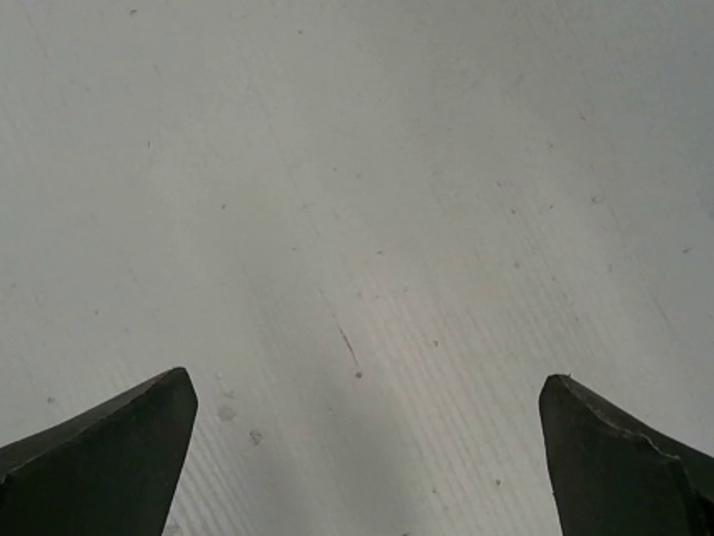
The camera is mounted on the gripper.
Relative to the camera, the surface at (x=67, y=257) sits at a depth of 27.0 centimetres.
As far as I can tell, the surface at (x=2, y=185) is 27.5 centimetres from the camera.
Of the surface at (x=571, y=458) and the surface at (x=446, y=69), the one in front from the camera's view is the surface at (x=571, y=458).
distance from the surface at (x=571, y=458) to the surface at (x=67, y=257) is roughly 22.0 centimetres
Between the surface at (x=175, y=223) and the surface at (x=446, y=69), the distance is 13.8 centimetres.
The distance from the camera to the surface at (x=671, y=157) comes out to 29.7 centimetres.
